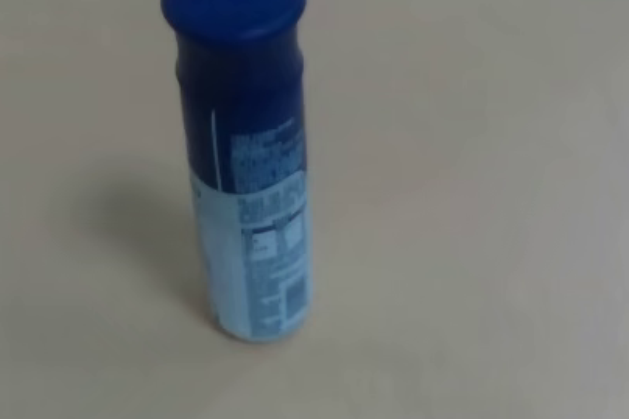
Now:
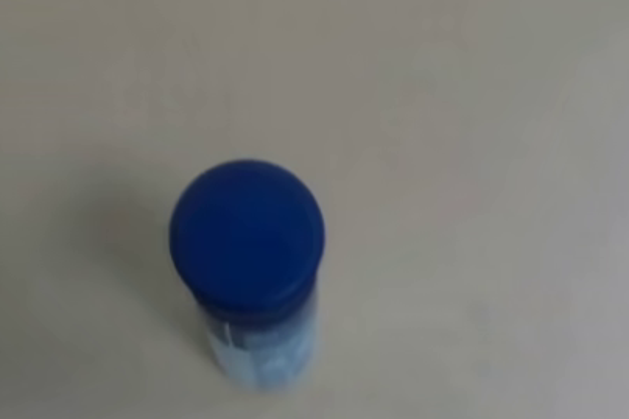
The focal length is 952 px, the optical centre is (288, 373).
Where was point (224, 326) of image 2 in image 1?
[211, 124]
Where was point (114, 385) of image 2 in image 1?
[110, 341]
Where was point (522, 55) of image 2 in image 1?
[507, 102]
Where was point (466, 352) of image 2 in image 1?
[467, 317]
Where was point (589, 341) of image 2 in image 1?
[592, 309]
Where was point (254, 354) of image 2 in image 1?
[244, 211]
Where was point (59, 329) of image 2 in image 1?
[64, 296]
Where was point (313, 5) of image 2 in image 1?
[321, 72]
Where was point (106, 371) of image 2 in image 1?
[104, 330]
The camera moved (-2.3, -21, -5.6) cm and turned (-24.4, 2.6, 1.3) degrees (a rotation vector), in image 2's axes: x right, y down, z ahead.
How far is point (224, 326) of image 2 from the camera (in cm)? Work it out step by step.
Same point in image 1: (211, 124)
Lens distortion: small
Without the rotation = (211, 124) rotated by (24.4, -2.6, -1.3) degrees = (130, -400)
Disparity in y = -400 - 326 = -726 px
Pixels from centre = -400 - 373 = -773 px
Depth = (focal length * move down - pixels from centre * move ahead) / disparity = (952 * (-21) - (-773) * (-5.6)) / (-726) = (-19992 - 4328.8) / (-726) = -24320.8 / (-726) = 33.5 cm
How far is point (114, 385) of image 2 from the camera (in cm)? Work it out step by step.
Same point in image 1: (110, 341)
Lens distortion: small
Without the rotation = (110, 341) rotated by (24.4, -2.6, -1.3) degrees = (35, -95)
Disparity in y = -95 - 385 = -480 px
Pixels from centre = -95 - 373 = -468 px
Depth = (focal length * move down - pixels from centre * move ahead) / disparity = (952 * (-21) - (-468) * (-5.6)) / (-480) = (-19992 - 2620.8) / (-480) = -22612.8 / (-480) = 47.1 cm
